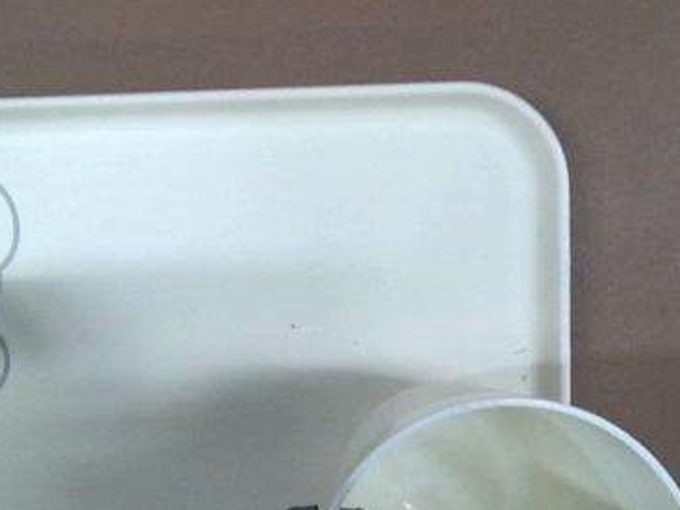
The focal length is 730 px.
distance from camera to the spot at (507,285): 23.4 cm
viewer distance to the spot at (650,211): 23.4 cm
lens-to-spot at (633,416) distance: 23.3 cm
